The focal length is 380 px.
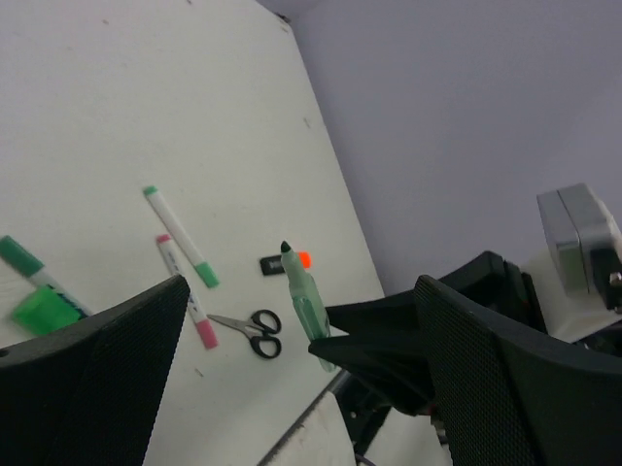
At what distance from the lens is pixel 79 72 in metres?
0.351

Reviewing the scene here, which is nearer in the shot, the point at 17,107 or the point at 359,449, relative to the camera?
the point at 17,107

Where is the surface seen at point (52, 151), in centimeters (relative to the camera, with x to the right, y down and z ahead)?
(-21.6, -6.9, 30.6)

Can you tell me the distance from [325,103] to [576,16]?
513 millimetres

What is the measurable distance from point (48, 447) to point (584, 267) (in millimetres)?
198

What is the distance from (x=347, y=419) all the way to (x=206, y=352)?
0.268m

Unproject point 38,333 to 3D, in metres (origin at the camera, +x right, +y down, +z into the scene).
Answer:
(-0.188, 0.066, 0.252)

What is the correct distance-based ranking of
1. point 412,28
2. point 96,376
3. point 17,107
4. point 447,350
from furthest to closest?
point 412,28
point 17,107
point 447,350
point 96,376

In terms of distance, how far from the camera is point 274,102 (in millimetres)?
683

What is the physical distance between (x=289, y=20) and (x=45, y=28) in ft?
2.278

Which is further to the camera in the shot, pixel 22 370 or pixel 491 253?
pixel 491 253

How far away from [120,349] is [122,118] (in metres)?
0.346

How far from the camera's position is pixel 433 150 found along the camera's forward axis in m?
0.815

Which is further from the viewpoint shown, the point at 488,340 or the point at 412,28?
the point at 412,28

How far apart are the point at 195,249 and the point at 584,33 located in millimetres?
773

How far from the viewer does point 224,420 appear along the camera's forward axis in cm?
37.1

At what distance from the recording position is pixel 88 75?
14.15 inches

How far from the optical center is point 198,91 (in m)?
0.501

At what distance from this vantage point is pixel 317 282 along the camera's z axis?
61.5 centimetres

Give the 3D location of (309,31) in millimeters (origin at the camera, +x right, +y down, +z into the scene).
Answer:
(-18, -494, 908)

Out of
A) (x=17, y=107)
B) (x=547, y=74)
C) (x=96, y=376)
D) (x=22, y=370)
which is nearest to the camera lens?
(x=22, y=370)

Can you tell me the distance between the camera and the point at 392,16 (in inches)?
32.33

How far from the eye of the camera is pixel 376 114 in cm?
85.9
